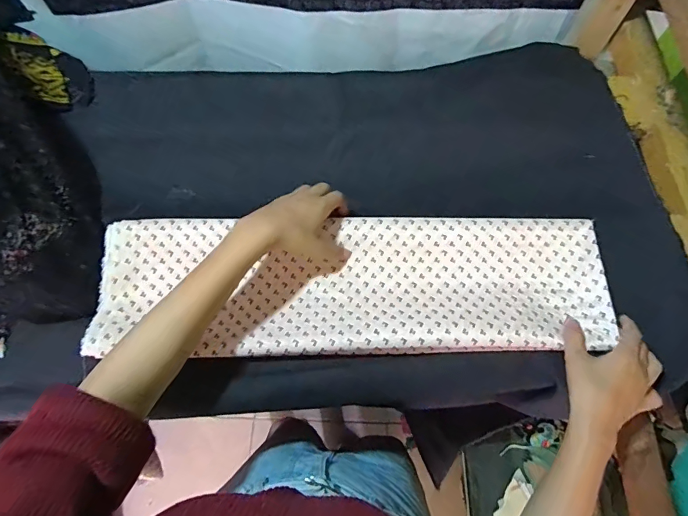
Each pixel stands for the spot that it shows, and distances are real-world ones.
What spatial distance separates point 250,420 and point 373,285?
88.7 cm

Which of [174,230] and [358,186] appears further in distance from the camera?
[358,186]

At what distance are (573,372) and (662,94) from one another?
47.4 cm

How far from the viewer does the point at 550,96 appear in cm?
60.5

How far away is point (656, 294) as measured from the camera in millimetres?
513

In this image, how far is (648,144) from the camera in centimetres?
59.2

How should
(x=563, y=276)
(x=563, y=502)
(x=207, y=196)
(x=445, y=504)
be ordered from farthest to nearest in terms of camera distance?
(x=445, y=504) > (x=207, y=196) > (x=563, y=276) > (x=563, y=502)

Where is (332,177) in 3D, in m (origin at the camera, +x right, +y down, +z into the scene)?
(-0.015, -0.112, 0.592)

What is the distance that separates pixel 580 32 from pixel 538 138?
234mm

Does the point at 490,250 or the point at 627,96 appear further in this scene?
the point at 627,96

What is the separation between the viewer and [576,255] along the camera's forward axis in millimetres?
502

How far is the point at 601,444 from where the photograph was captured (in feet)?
1.270

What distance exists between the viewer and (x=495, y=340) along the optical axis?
455mm

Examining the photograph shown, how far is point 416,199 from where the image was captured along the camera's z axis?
2.002 ft

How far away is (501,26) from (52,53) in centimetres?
71.5

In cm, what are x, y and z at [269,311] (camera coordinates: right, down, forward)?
(-8.4, 6.1, 48.9)

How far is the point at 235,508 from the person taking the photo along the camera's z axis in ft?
1.009

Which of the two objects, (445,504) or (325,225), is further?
(445,504)

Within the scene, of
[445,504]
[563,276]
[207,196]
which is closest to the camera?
[563,276]

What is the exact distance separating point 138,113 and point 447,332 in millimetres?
518

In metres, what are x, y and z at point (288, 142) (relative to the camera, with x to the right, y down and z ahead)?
(-0.078, -0.164, 0.606)

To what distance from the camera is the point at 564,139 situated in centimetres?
58.8

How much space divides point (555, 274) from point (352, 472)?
13.26 inches
